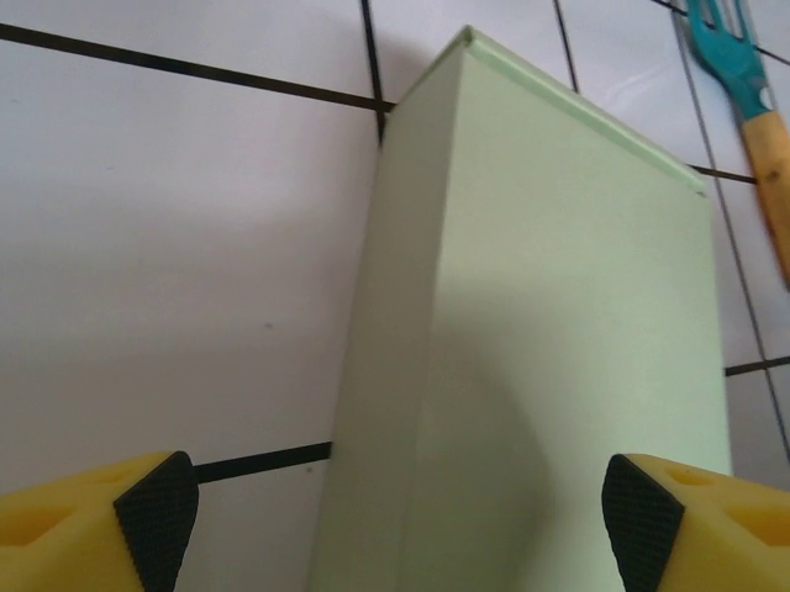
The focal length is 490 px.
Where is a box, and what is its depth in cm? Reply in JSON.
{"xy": [543, 358], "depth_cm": 10.9}
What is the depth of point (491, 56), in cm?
11.9
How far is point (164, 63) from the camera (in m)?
0.122
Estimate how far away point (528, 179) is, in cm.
11.9
